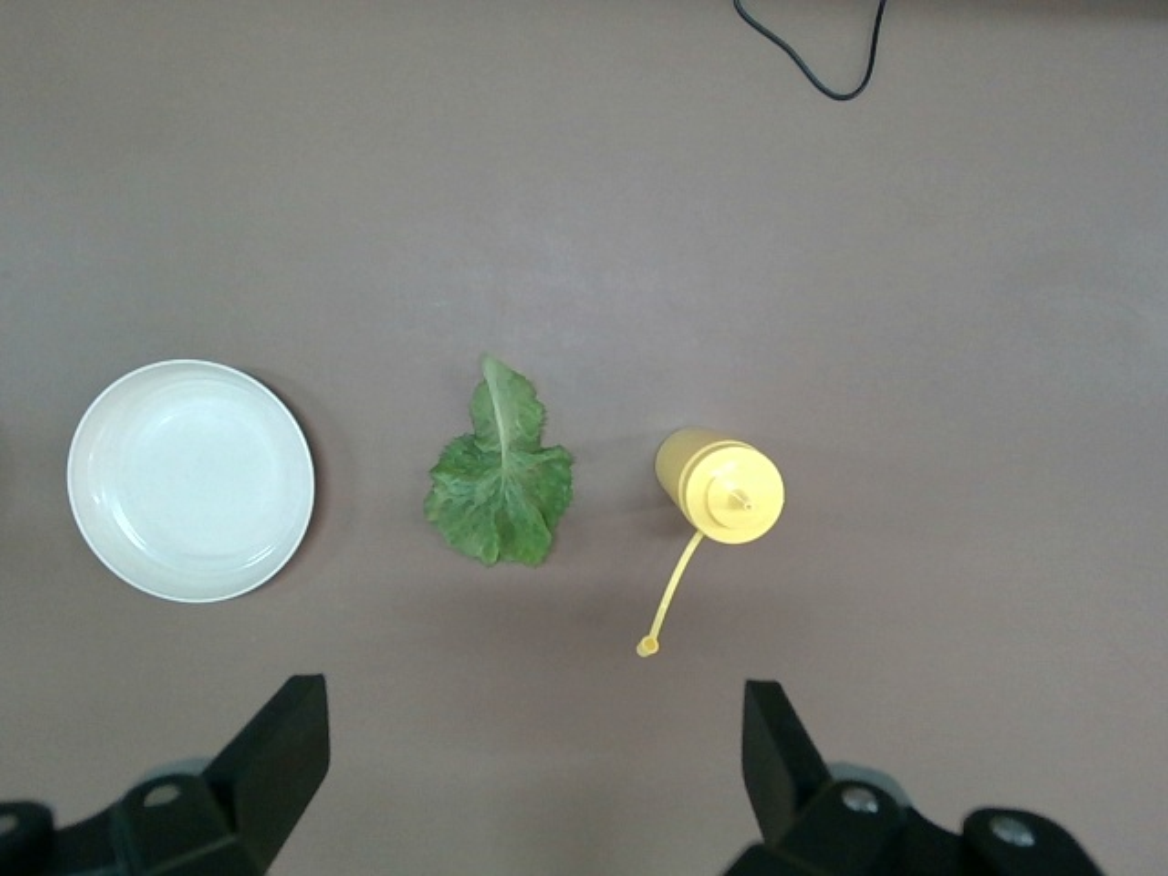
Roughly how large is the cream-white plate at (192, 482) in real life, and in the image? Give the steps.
Real size ~ 19.6 cm
Opposite edges: (68, 480), (312, 480)
Apparent size = 312 - 68 = 244 px
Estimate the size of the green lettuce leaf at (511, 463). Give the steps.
Real size ~ 14.1 cm
Opposite edges: (468, 556), (539, 404)
Apparent size = sqrt((539 - 468)**2 + (556 - 404)**2) = 168 px
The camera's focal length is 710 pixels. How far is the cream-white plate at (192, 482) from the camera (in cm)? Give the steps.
Distance from the camera = focal length * real size / apparent size = 710 * 19.6 / 244 = 57.0 cm
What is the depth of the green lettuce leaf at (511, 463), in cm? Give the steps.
Distance from the camera = focal length * real size / apparent size = 710 * 14.1 / 168 = 59.6 cm
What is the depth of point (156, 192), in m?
0.574
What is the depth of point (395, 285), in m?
0.583
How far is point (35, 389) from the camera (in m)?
0.583
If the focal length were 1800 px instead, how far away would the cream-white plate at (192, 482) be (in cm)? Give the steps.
Distance from the camera = focal length * real size / apparent size = 1800 * 19.6 / 244 = 144.6 cm
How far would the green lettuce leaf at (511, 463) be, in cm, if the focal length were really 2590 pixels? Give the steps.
Distance from the camera = focal length * real size / apparent size = 2590 * 14.1 / 168 = 217.4 cm
